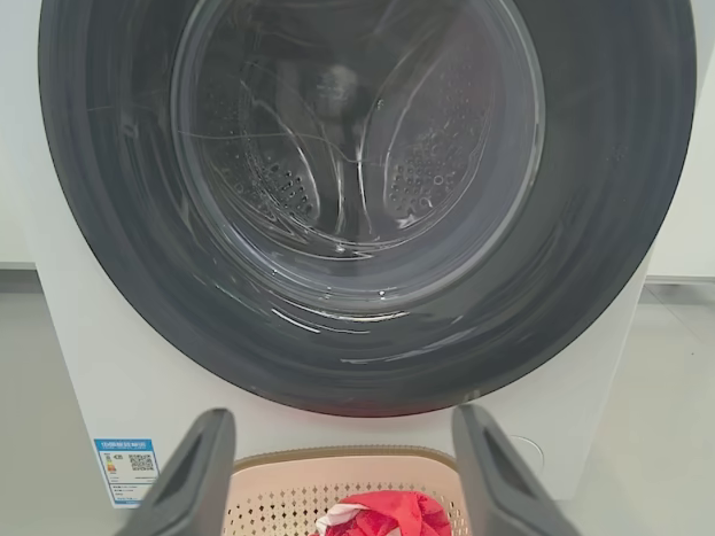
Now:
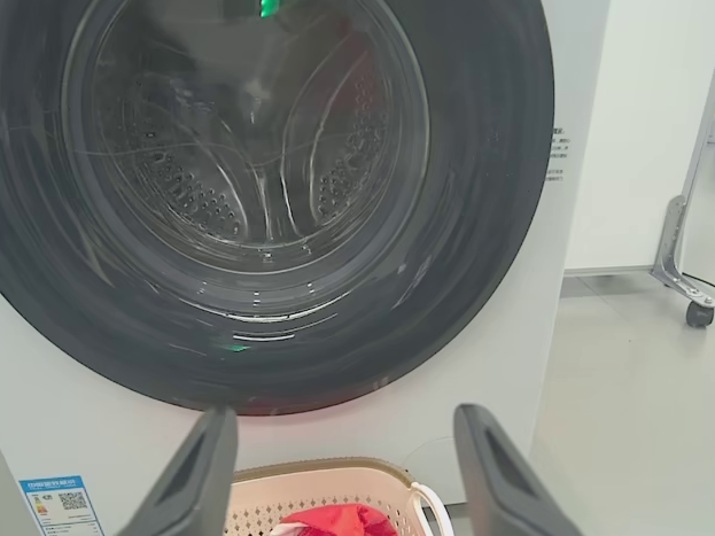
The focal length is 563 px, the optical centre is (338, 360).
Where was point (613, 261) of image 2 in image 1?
[683, 270]
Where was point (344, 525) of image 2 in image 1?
[405, 511]
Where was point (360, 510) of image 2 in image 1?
[420, 498]
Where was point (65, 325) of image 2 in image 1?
[155, 297]
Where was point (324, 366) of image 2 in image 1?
[397, 356]
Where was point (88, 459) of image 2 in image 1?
[159, 426]
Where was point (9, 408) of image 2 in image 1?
[91, 370]
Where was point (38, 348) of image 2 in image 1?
[123, 316]
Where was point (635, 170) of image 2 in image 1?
[714, 179]
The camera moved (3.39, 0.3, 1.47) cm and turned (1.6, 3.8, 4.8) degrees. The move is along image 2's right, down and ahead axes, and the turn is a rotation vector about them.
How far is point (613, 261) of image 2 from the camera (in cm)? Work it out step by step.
Same point in image 1: (683, 270)
Lens distortion: small
Without the rotation = (683, 270) rotated by (-1.6, -3.8, -4.8) degrees = (625, 263)
Shift in x = 625 - 613 = 12 px
Pixels from centre = 625 - 338 = 287 px
Depth = (focal length × move right - pixels from centre × move ahead) / shift = (563 × 3.39 - 287 × 1.47) / 12 = (1908.57 - 421.89) / 12 = 1486.68 / 12 = 123.9 cm
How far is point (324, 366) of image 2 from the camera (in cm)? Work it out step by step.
Same point in image 1: (397, 356)
Lens distortion: small
Without the rotation = (397, 356) rotated by (-1.6, -3.8, -4.8) degrees = (360, 368)
Shift in x = 360 - 324 = 36 px
Pixels from centre = 360 - 338 = 22 px
Depth = (focal length × move right - pixels from centre × move ahead) / shift = (563 × 3.39 - 22 × 1.47) / 36 = (1908.57 - 32.34) / 36 = 1876.23 / 36 = 52.1 cm
